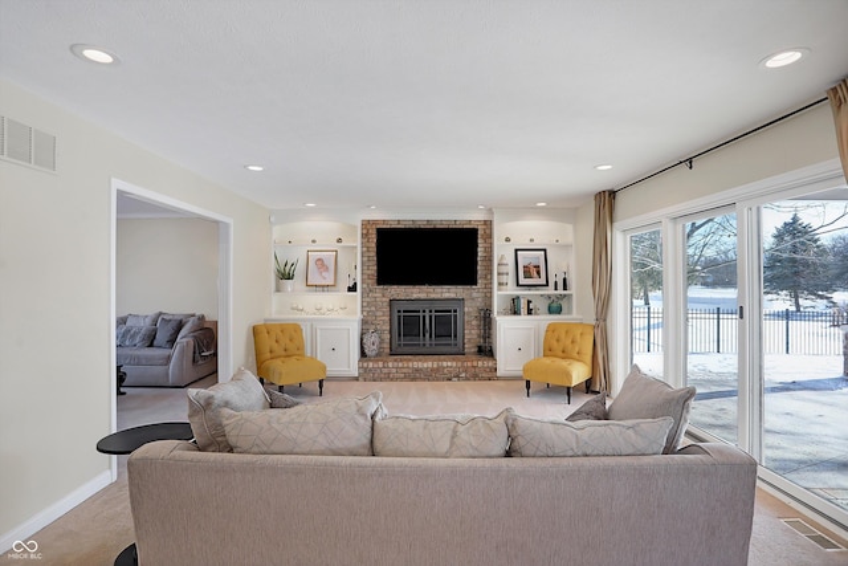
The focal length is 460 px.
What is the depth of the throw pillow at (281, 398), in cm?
236.5
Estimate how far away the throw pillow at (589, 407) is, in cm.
233.6
